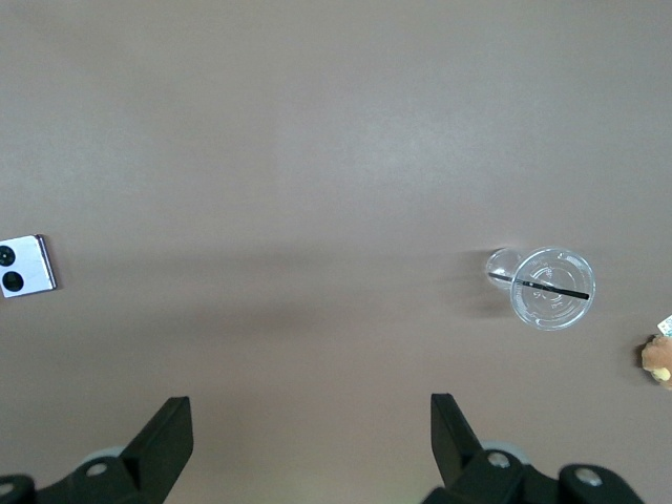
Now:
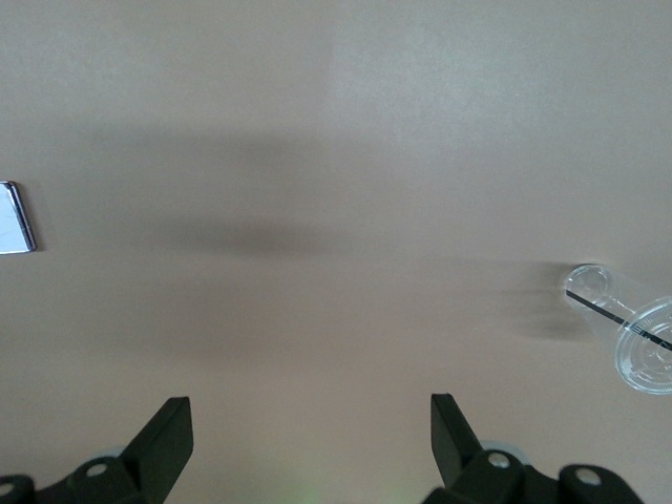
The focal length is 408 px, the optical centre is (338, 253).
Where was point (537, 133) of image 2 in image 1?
[437, 152]
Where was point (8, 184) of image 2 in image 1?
[37, 236]
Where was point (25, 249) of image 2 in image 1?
[49, 287]
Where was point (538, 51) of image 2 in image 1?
[424, 94]
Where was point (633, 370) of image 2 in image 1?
[529, 312]
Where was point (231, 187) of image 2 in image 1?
[210, 219]
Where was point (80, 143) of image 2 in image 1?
[92, 198]
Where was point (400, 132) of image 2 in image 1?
[334, 163]
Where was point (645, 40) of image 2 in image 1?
[498, 79]
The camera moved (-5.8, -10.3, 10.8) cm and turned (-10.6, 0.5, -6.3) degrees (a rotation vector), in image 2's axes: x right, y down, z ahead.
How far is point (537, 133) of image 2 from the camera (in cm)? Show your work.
Match in image 1: (437, 152)
Lens distortion: small
Corrected for the turn = (437, 152) rotated by (10.6, -0.5, 6.3) degrees = (455, 80)
Parallax in x = 455 - 537 = -82 px
Pixels from centre = 455 - 338 = 117 px
Depth = (focal length * move right - pixels from centre * move ahead) / parallax = (408 * (-5.8) - 117 * 10.8) / (-82) = (-2366.4 - 1263.6) / (-82) = -3630 / (-82) = 44.3 cm
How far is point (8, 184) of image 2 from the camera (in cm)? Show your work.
Match in image 1: (37, 236)
Lens distortion: small
Corrected for the turn = (37, 236) rotated by (10.6, -0.5, 6.3) degrees = (29, 124)
Parallax in y = 124 - 184 = -60 px
Pixels from centre = 124 - 253 = -129 px
Depth = (focal length * move down - pixels from centre * move ahead) / parallax = (408 * (-10.3) - (-129) * 10.8) / (-60) = (-4202.4 - (-1393.2)) / (-60) = -2809.2 / (-60) = 46.8 cm
